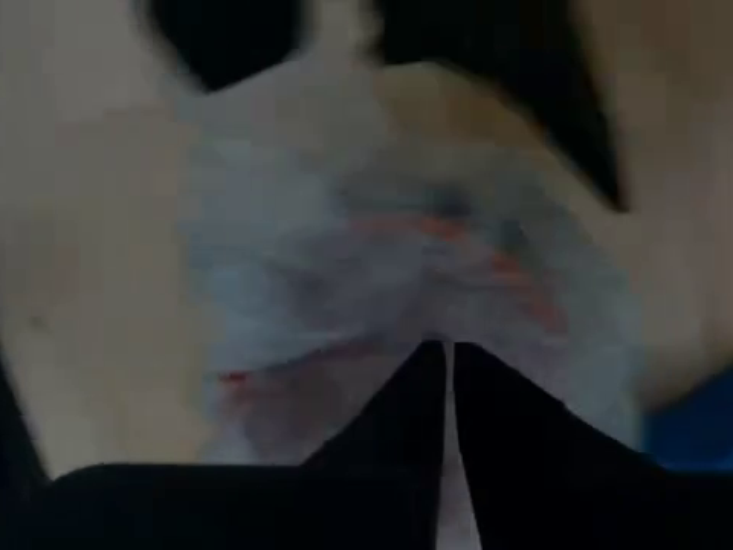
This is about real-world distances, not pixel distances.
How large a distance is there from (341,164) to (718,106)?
15.2 cm

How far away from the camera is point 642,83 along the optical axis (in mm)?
187

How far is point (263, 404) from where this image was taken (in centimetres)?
23.2

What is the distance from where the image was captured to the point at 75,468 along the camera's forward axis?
24.9 centimetres

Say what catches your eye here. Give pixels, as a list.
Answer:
- bubble wrap (428, 330)

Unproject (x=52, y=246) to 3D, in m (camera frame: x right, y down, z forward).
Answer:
(-0.146, -0.013, 0.240)

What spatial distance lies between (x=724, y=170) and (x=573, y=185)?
6.0cm

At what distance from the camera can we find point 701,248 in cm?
19.2

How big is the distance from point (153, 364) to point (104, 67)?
0.440 feet

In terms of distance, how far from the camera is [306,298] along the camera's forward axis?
22.4 centimetres

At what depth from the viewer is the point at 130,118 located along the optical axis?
8.85 inches

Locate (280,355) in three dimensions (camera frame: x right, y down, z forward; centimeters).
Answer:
(-3.9, 3.7, 22.9)

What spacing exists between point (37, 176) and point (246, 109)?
4.15 inches

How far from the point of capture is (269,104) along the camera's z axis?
0.21 meters

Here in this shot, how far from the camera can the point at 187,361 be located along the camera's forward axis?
234 millimetres
